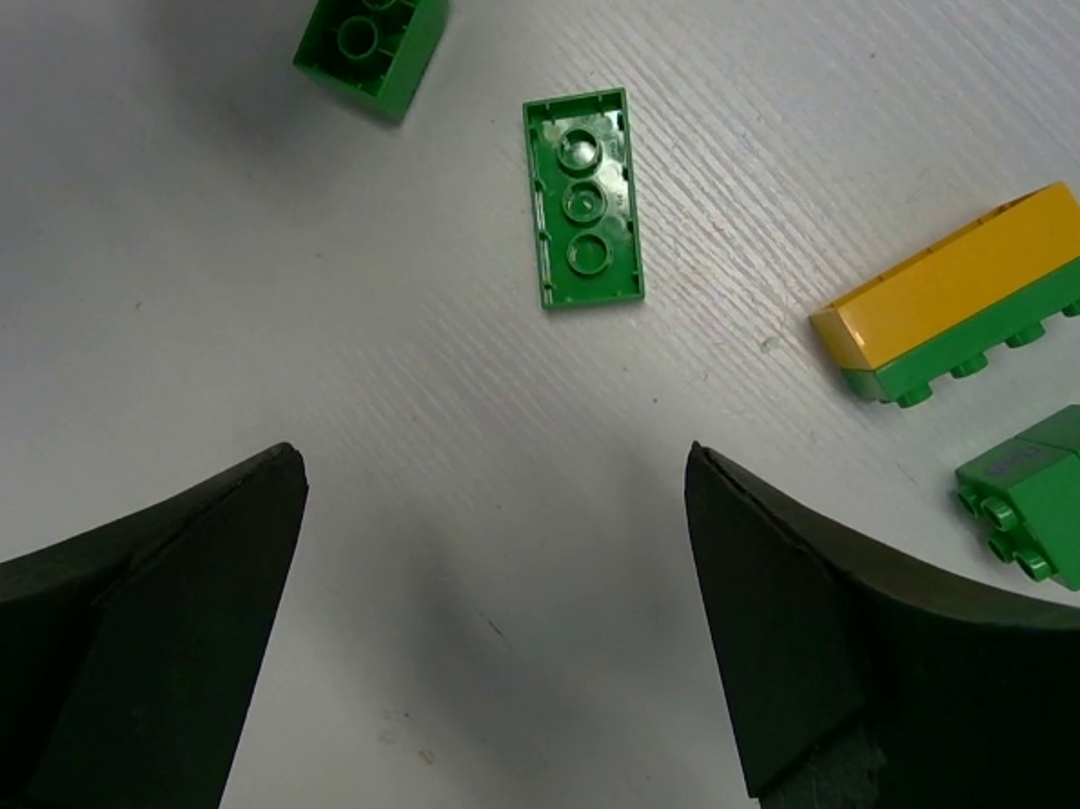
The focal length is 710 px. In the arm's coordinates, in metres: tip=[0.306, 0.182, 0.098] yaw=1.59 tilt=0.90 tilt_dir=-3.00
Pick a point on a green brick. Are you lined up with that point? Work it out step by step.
Green brick: pixel (380, 15)
Spot straight below the gripper: (544, 435)
Offset right in the image ~ -0.048 m
Offset up in the image ~ 0.131 m
Image right, in the arm's axes = (cos(yaw), sin(yaw)) = (cos(1.59), sin(1.59)) = (-0.019, 1.000)
Image up, in the arm's axes = (-sin(yaw), cos(yaw)) = (-1.000, -0.019)
Move = offset right * image right + offset up * image up = -0.048 * (-0.019, 1.000) + 0.131 * (-1.000, -0.019) = (-0.130, -0.050) m
New position = tip + move = (0.306, 0.182) + (-0.130, -0.050) = (0.176, 0.132) m
Distance to move = sqrt((-0.130)**2 + (-0.050)**2) = 0.139 m
Lined up (within 0.02 m)? 0.139 >= 0.02, so no
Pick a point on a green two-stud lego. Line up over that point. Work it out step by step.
Green two-stud lego: pixel (1037, 487)
Spot straight below the gripper: (544, 435)
Offset right in the image ~ 0.134 m
Offset up in the image ~ -0.009 m
Image right, in the arm's axes = (cos(yaw), sin(yaw)) = (cos(1.59), sin(1.59)) = (-0.019, 1.000)
Image up, in the arm's axes = (-sin(yaw), cos(yaw)) = (-1.000, -0.019)
Move = offset right * image right + offset up * image up = 0.134 * (-0.019, 1.000) + (-0.009) * (-1.000, -0.019) = (0.006, 0.134) m
New position = tip + move = (0.306, 0.182) + (0.006, 0.134) = (0.312, 0.316) m
Distance to move = sqrt(0.006**2 + 0.134**2) = 0.134 m
Lined up before moving (within 0.02 m)? 0.134 >= 0.02, so no
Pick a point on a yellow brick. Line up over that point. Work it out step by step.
Yellow brick: pixel (1040, 229)
Spot straight below the gripper: (544, 435)
Offset right in the image ~ 0.132 m
Offset up in the image ~ 0.057 m
Image right, in the arm's axes = (cos(yaw), sin(yaw)) = (cos(1.59), sin(1.59)) = (-0.019, 1.000)
Image up, in the arm's axes = (-sin(yaw), cos(yaw)) = (-1.000, -0.019)
Move = offset right * image right + offset up * image up = 0.132 * (-0.019, 1.000) + 0.057 * (-1.000, -0.019) = (-0.060, 0.131) m
New position = tip + move = (0.306, 0.182) + (-0.060, 0.131) = (0.246, 0.313) m
Distance to move = sqrt((-0.060)**2 + 0.131**2) = 0.144 m
Lined up before moving (within 0.02 m)? 0.144 >= 0.02, so no
